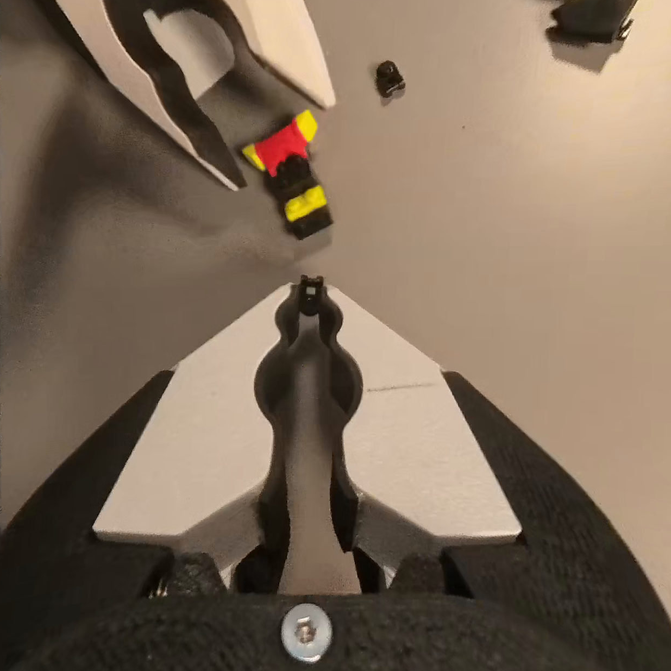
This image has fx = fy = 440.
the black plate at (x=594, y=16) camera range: 5.7 inches
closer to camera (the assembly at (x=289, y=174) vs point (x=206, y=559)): point (x=206, y=559)
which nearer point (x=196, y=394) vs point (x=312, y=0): point (x=196, y=394)
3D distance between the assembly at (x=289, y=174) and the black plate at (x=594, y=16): 4.4 inches
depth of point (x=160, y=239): 8.0 inches
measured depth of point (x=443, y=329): 6.2 inches
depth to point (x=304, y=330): 6.8 inches
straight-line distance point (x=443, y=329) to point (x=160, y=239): 5.4 inches
